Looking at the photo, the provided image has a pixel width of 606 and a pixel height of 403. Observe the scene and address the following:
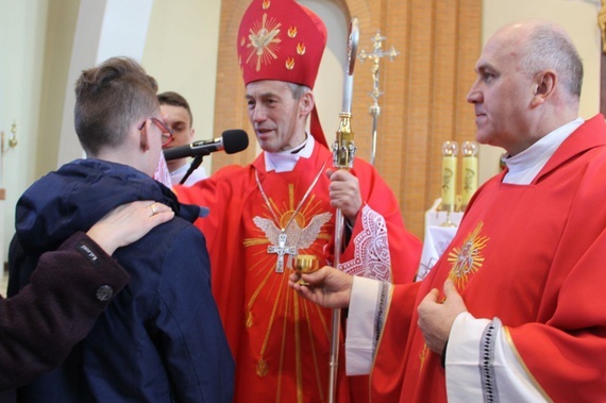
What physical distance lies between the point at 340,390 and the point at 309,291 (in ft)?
1.44

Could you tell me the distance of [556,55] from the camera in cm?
181

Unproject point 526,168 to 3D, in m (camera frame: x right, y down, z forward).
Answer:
(0.59, -0.09, 1.87)

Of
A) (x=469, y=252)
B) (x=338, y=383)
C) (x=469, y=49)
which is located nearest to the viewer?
(x=469, y=252)

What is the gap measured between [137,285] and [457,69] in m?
7.07

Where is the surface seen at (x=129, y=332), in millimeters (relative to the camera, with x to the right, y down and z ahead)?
(-392, 295, 1575)

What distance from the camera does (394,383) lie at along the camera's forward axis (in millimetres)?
2089

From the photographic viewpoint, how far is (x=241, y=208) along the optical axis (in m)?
2.64

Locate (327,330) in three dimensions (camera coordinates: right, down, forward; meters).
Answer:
(0.09, 0.45, 2.46)

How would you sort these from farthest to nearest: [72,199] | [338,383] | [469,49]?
[469,49] → [338,383] → [72,199]

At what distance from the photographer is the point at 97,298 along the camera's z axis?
1453 mm

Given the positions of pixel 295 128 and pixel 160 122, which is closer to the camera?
pixel 160 122

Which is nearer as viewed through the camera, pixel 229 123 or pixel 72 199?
pixel 72 199

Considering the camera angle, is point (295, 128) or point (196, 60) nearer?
point (295, 128)

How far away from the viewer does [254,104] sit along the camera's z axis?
8.70 feet

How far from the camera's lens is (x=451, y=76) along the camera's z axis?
8034 millimetres

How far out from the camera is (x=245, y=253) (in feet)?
8.50

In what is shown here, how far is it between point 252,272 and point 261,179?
0.37 meters

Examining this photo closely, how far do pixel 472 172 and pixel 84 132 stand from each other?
447 cm

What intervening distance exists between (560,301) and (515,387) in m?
0.20

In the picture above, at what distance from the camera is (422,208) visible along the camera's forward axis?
7917 mm

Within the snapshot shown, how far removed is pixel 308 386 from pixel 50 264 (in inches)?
48.8

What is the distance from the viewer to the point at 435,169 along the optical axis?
26.4ft
